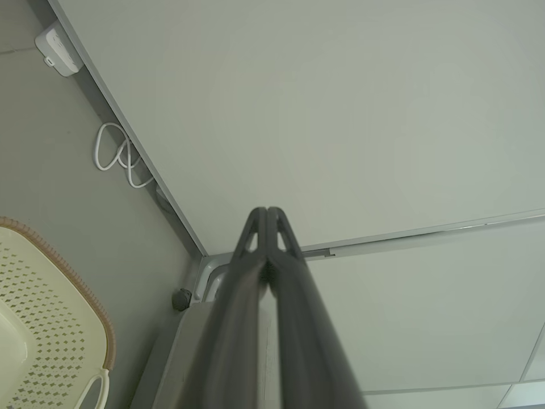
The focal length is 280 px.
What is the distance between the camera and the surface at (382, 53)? I'd say 553 millimeters.
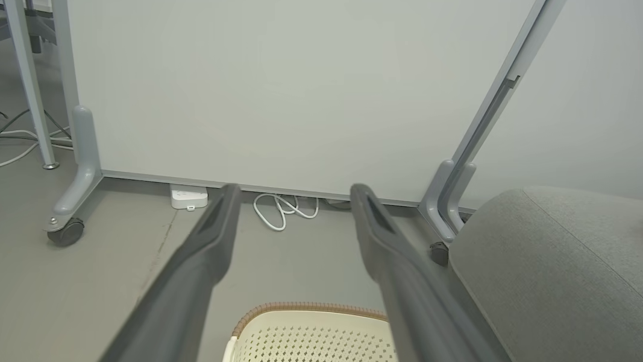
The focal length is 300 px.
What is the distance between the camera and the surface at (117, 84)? I'd say 596 millimeters.
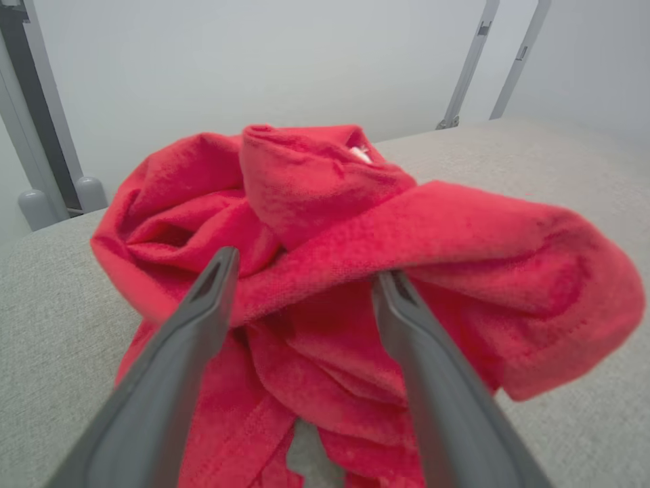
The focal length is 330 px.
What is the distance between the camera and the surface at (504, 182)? I'd say 401 millimeters.
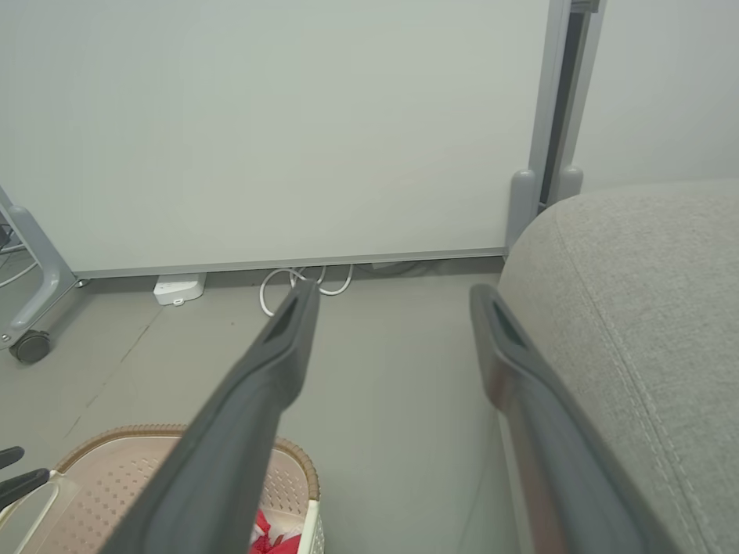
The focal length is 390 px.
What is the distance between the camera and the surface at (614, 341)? I'd say 226 millimeters.
